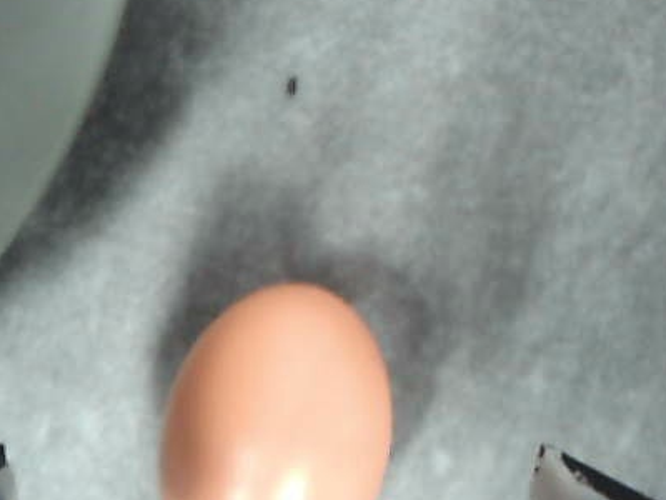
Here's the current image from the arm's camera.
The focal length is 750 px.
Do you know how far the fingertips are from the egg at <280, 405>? 0.011 metres
